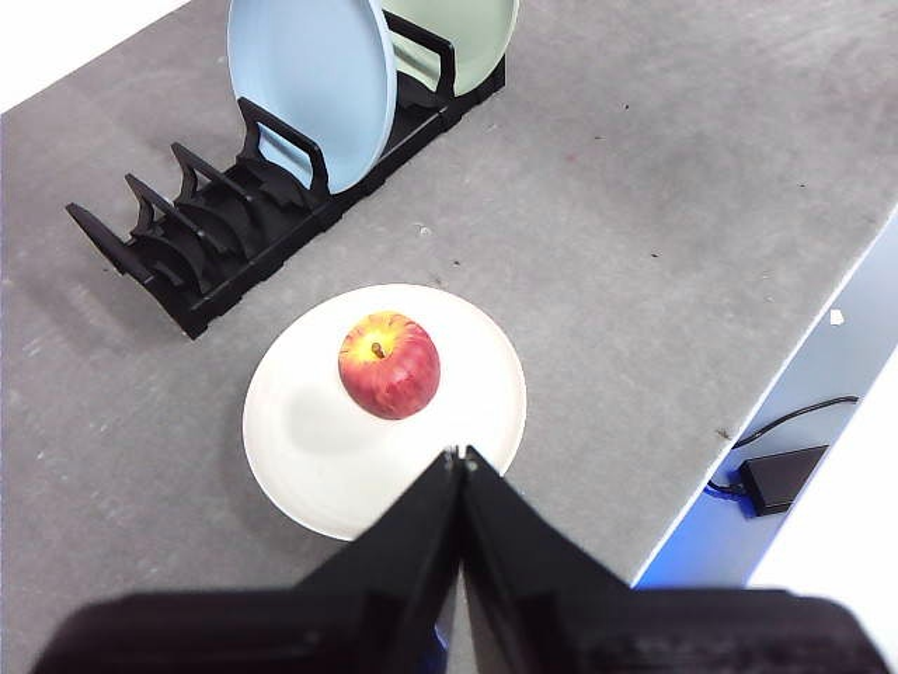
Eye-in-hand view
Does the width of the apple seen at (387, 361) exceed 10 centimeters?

No.

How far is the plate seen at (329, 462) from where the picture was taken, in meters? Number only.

0.460

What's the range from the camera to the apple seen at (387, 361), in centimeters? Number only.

45.0

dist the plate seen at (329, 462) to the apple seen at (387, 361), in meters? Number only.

0.086

